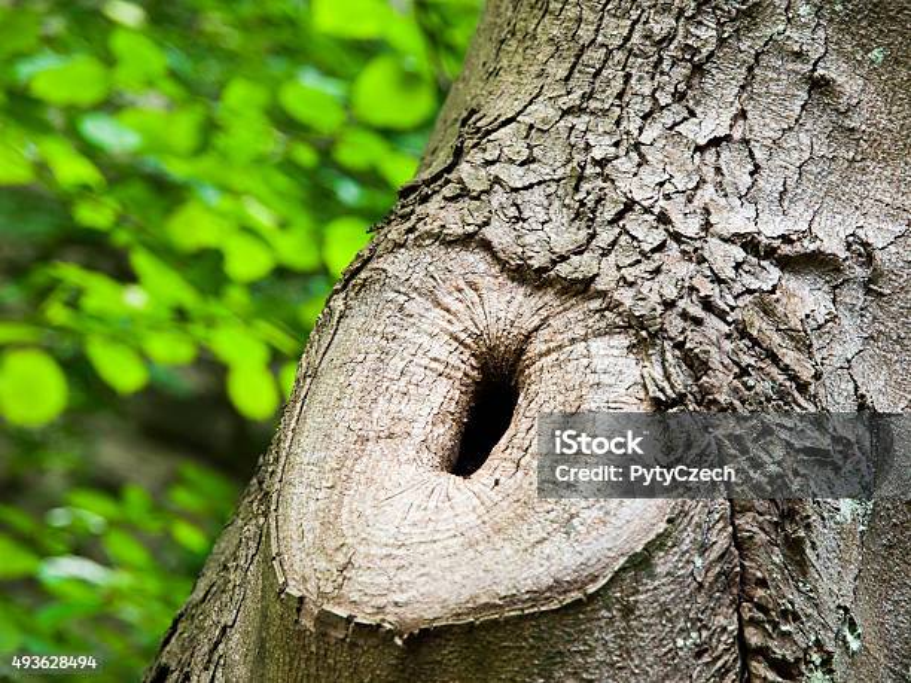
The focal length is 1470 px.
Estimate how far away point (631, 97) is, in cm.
89.0
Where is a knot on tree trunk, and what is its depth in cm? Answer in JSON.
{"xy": [450, 450], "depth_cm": 80.5}
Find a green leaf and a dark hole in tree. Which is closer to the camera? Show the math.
Green leaf: pixel (392, 95), depth: about 142.7 cm
Dark hole in tree: pixel (486, 421), depth: about 84.8 cm
Comparison: 84.8 < 142.7
Answer: dark hole in tree
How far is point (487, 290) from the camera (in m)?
0.833
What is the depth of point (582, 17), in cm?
95.0
